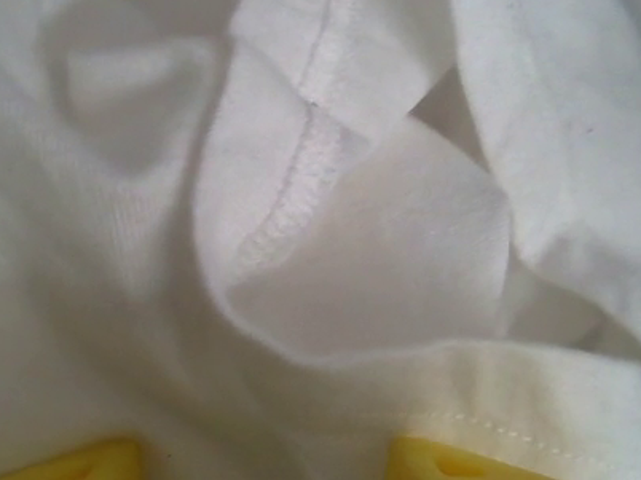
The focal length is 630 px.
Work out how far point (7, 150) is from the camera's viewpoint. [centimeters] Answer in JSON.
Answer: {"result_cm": 7.3}
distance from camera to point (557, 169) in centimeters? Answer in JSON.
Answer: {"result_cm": 12.2}
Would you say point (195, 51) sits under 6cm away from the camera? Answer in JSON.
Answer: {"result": false}
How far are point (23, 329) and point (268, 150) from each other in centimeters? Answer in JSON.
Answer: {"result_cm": 3.9}
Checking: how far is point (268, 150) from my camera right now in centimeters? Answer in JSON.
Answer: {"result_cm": 8.2}
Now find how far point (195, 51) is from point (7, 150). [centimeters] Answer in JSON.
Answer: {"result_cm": 2.7}
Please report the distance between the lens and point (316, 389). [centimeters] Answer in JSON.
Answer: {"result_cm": 8.1}
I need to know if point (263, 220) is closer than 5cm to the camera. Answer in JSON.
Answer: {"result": false}
